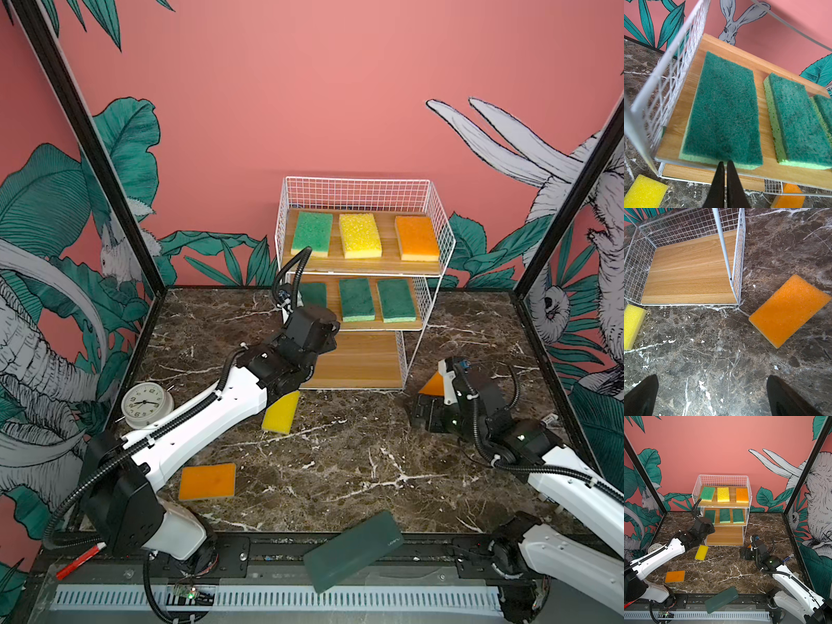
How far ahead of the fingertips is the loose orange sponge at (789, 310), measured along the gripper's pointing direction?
4.9 in.

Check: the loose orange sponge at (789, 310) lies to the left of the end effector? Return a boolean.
False

